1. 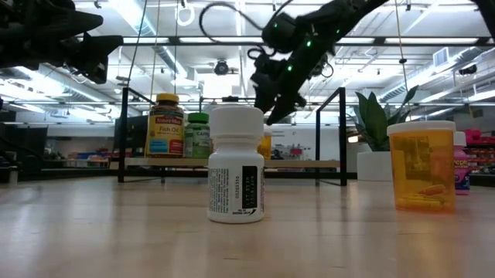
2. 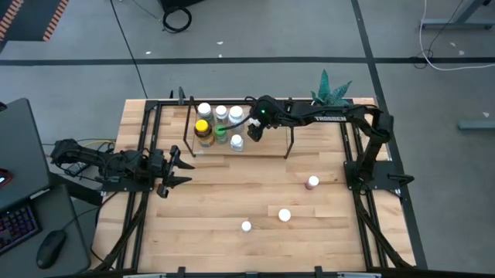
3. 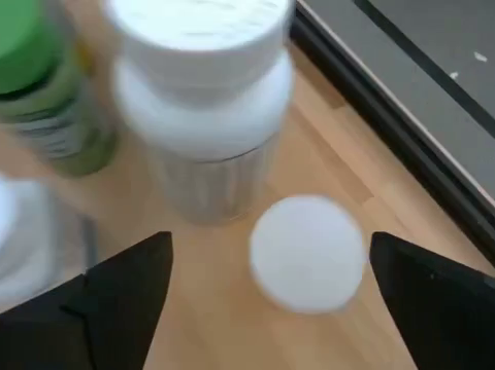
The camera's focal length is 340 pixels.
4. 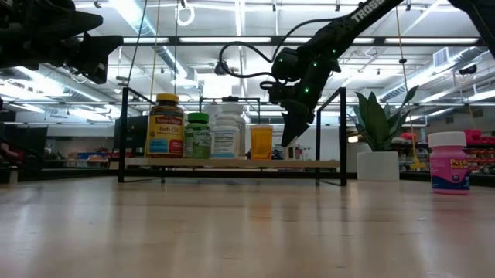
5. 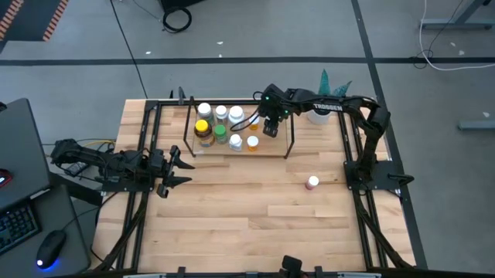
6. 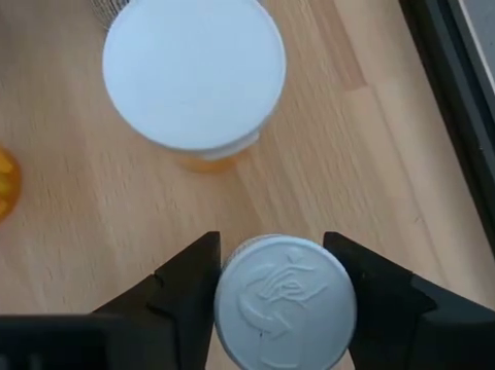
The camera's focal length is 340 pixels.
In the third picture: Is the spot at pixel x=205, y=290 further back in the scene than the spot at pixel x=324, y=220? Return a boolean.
true
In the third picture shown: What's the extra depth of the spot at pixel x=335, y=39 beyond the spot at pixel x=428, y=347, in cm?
about 21.1 centimetres
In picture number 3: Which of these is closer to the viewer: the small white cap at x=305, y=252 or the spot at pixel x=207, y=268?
the small white cap at x=305, y=252
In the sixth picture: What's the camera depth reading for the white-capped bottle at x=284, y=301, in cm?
about 8.2 centimetres
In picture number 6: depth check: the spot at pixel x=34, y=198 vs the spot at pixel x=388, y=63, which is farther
the spot at pixel x=388, y=63
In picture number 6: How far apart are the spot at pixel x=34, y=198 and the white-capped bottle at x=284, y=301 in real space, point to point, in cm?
about 12.7 centimetres
